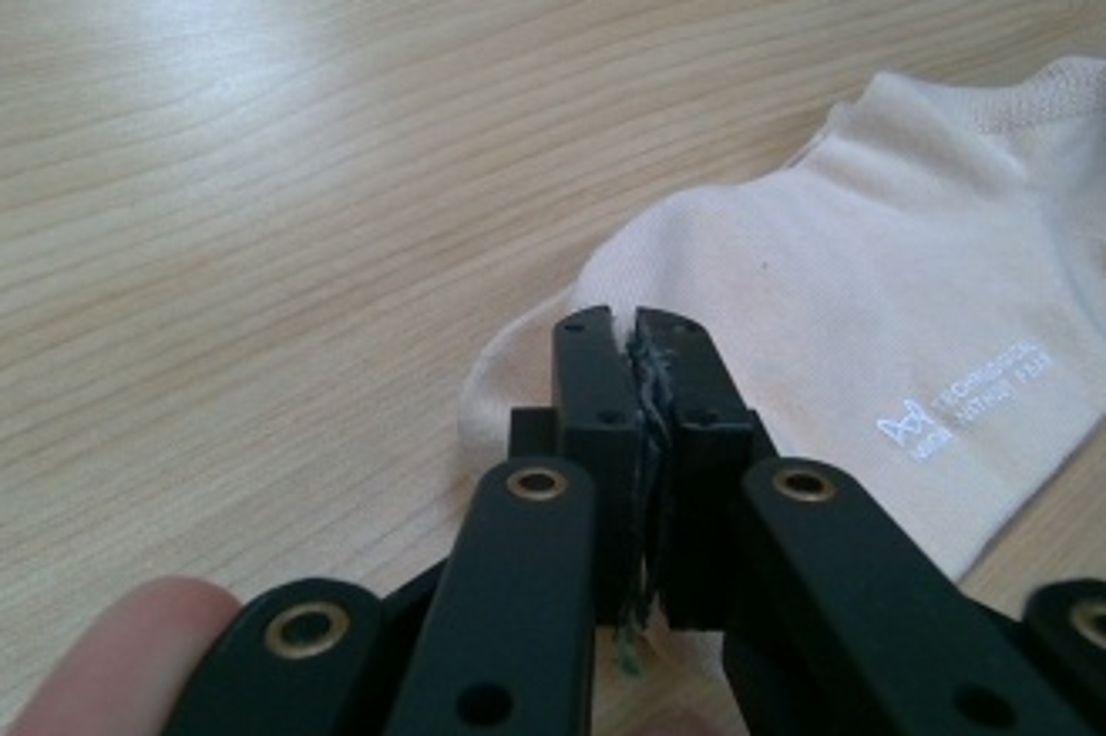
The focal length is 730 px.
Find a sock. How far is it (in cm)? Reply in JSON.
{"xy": [939, 283], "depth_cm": 16.2}
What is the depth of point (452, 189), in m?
0.169
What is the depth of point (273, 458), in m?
0.128
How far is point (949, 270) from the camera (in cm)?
16.4
